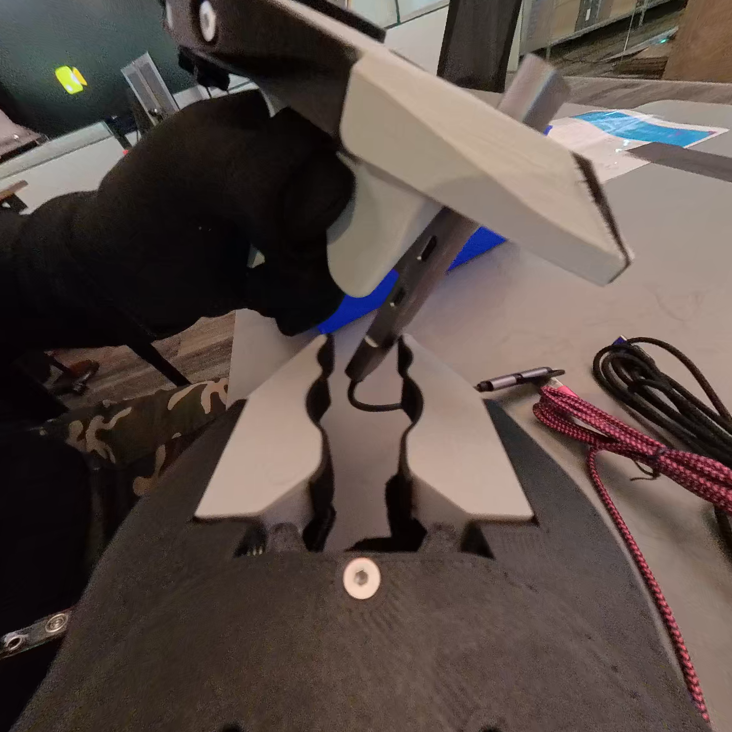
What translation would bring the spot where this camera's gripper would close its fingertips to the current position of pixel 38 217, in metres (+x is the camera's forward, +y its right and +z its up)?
(0.013, -0.177, 0.065)

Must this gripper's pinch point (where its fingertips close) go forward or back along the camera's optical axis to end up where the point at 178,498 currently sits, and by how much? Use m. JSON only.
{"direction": "back", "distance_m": 0.087}

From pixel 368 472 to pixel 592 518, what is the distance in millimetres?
169

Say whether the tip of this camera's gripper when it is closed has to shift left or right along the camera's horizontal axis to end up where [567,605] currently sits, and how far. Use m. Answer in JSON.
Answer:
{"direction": "right", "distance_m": 0.032}

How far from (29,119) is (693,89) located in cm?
360.7

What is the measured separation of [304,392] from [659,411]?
0.223m

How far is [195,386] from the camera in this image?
1.254 ft

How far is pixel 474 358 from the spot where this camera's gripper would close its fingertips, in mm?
143

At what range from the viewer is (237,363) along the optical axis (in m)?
0.340

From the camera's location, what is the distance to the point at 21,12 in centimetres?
216.2

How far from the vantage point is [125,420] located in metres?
0.334

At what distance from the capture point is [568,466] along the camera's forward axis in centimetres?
18.9

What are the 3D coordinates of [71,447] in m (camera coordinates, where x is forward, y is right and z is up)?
(0.294, -0.282, -0.078)

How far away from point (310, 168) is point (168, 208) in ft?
0.206

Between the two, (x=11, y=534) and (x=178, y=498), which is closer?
(x=178, y=498)

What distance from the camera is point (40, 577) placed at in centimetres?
19.5

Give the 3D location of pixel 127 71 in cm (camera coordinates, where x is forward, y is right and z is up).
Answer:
(126.1, -97.9, 121.1)

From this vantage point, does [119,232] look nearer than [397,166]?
No

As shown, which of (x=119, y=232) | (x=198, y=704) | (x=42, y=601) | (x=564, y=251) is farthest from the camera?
(x=42, y=601)

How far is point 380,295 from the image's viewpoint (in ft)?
1.052

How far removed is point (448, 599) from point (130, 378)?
2.018 m

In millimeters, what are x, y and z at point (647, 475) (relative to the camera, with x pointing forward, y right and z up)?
(175, 161, -63)

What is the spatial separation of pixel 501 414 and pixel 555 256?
4.5 cm

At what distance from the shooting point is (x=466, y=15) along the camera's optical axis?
1.187 m

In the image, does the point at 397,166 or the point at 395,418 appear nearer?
the point at 397,166

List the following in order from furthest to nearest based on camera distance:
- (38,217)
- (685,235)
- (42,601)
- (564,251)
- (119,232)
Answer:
(685,235) > (42,601) > (38,217) > (119,232) > (564,251)

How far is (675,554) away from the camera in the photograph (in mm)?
151
